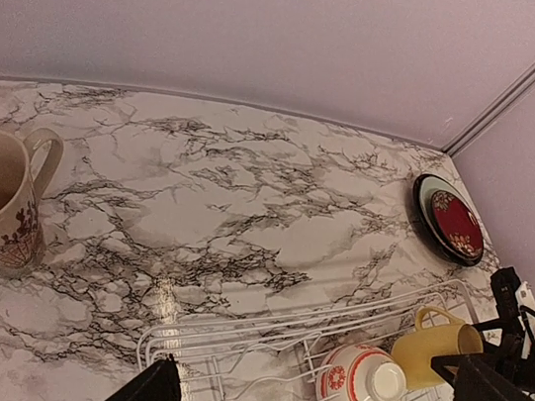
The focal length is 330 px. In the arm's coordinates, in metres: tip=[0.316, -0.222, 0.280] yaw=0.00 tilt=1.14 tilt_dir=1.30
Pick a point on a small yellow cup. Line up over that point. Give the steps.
Small yellow cup: pixel (415, 350)
Going straight down, the gripper lands at: (183, 399)
Error right in the image ≈ 0.247 m
Error up in the image ≈ 0.066 m
Image right, in the arm's axes = (cos(yaw), sin(yaw)) = (cos(0.00), sin(0.00)) = (1.000, 0.000)
Image up, in the arm's axes = (-sin(yaw), cos(yaw)) = (0.000, 1.000)
Move = error right · image right + error up · image up = 0.247 · (1.000, 0.000) + 0.066 · (0.000, 1.000) = (0.247, 0.066) m
Target = tip + move = (0.316, -0.222) + (0.247, 0.066) = (0.563, -0.156) m
Distance to move = √(0.247² + 0.066²) = 0.256 m
Lined up to begin with (within 0.02 m)? 0.256 ≥ 0.02, so no
